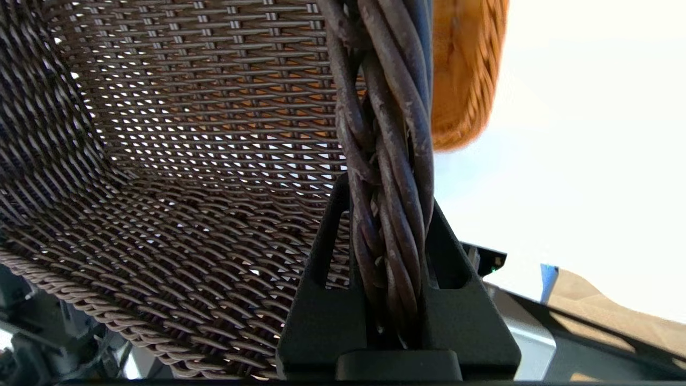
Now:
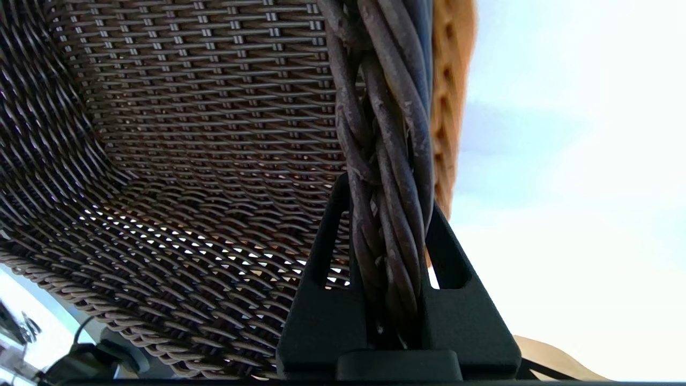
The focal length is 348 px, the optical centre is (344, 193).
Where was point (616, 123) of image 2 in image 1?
[641, 49]
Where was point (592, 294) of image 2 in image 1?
[612, 229]
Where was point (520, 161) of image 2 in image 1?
[548, 92]
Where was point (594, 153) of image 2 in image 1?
[619, 81]
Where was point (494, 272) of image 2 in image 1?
[517, 209]
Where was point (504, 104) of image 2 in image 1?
[535, 36]
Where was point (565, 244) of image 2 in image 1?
[587, 177]
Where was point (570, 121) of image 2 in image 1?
[597, 50]
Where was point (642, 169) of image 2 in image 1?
[666, 95]
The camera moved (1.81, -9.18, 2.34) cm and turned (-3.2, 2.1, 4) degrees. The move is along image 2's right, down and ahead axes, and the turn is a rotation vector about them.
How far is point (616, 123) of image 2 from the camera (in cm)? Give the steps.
Same point in image 1: (641, 49)
Lens distortion: small
Corrected for the turn = (641, 49) rotated by (3.2, -2.1, -4) degrees = (616, 10)
Disparity in y = 10 - 123 = -113 px
Pixels from centre = 10 - 193 = -183 px
Depth = (focal length * move down - pixels from centre * move ahead) / disparity = (348 * (-9.18) - (-183) * 2.34) / (-113) = (-3194.64 - (-428.22)) / (-113) = -2766.42 / (-113) = 24.5 cm
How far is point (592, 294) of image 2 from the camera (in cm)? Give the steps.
Same point in image 1: (612, 229)
Lens distortion: small
Corrected for the turn = (612, 229) rotated by (3.2, -2.1, -4) degrees = (593, 191)
Disparity in y = 191 - 294 = -103 px
Pixels from centre = 191 - 193 = -2 px
Depth = (focal length * move down - pixels from centre * move ahead) / disparity = (348 * (-9.18) - (-2) * 2.34) / (-103) = (-3194.64 - (-4.68)) / (-103) = -3189.96 / (-103) = 31.0 cm
